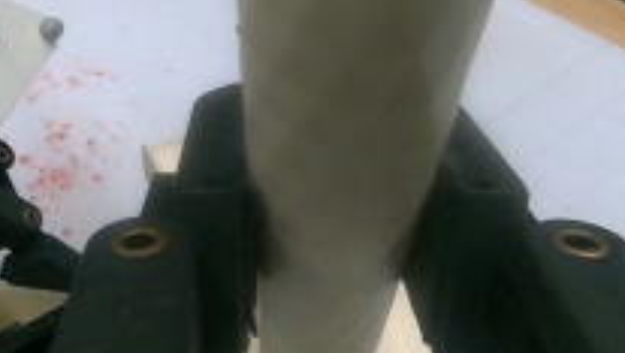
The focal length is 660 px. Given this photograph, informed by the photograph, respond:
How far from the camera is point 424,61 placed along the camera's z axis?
0.208ft

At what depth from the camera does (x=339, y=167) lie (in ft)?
0.24

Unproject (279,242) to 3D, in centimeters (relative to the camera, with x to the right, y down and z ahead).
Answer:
(-0.4, 0.8, 8.6)

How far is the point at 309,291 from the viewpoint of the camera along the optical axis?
0.09 metres

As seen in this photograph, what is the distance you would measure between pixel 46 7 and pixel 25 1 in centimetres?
1.5

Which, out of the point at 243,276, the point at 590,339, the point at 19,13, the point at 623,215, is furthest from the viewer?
the point at 623,215

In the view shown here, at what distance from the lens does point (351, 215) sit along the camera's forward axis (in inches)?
3.11

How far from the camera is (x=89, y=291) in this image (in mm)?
63

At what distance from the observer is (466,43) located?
0.07m

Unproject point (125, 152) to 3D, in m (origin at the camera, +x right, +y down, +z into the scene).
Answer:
(-0.088, -0.011, 0.301)

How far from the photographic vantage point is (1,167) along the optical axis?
0.677 feet

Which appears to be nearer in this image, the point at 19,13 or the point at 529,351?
the point at 529,351

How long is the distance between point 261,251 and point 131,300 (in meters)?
0.03

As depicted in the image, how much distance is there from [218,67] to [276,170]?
0.29 meters

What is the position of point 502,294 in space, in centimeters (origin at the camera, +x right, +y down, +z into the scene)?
(2.2, 1.4, 8.1)

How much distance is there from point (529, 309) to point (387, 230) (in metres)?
0.02

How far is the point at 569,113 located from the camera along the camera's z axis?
361mm

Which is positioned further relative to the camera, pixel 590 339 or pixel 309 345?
pixel 309 345

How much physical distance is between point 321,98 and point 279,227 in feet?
0.08

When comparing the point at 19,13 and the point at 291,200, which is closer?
the point at 291,200

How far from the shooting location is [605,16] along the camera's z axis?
0.47 m

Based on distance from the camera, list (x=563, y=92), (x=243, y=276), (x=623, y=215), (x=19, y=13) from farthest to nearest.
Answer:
(x=563, y=92) → (x=623, y=215) → (x=19, y=13) → (x=243, y=276)
